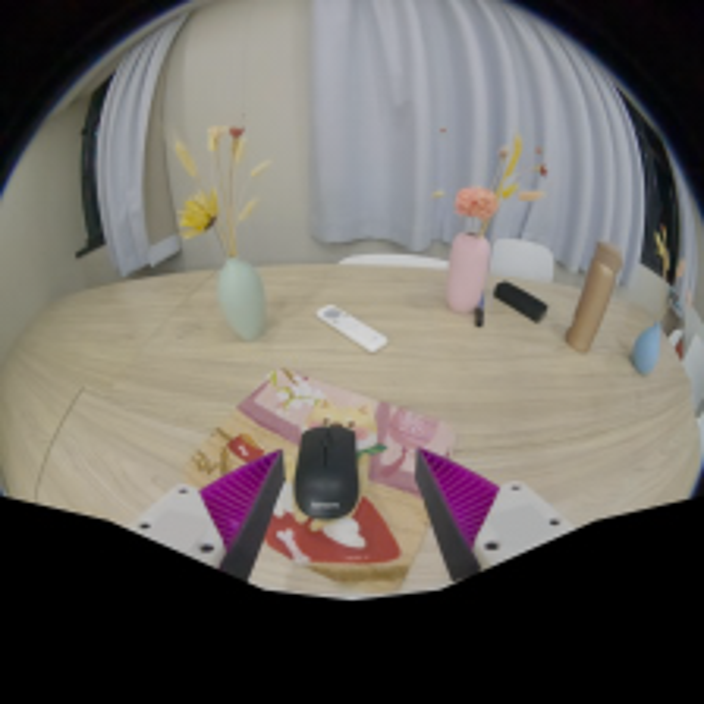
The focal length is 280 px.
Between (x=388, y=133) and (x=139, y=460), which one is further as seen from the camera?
(x=388, y=133)

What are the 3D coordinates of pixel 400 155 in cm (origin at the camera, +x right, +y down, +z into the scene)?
(16.4, -66.5, 75.1)

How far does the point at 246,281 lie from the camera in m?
0.364

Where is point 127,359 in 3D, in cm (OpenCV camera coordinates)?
(-43.7, 1.7, 39.7)

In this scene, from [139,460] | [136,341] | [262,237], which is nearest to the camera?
[139,460]

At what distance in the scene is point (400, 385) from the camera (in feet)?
1.160

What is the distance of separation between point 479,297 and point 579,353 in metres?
0.241

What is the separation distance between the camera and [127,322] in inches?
20.02

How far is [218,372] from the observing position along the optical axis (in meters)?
0.376

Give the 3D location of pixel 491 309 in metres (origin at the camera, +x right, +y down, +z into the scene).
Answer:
(0.282, -0.084, 0.503)

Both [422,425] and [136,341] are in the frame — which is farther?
[136,341]

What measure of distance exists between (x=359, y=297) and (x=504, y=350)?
0.290 meters

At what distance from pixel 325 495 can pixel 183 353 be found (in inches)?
14.02

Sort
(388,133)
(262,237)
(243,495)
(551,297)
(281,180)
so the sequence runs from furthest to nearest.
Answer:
(262,237)
(281,180)
(388,133)
(551,297)
(243,495)

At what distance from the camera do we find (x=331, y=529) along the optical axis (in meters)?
0.210

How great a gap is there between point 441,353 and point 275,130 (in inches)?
38.64

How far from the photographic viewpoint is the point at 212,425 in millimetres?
300

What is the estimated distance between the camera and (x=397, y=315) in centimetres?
48.2

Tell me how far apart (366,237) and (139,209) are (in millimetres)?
965

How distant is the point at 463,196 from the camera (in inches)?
13.12

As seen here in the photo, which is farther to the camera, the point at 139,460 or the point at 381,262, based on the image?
the point at 381,262

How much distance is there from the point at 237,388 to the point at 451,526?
0.332 metres

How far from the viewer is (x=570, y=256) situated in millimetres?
860
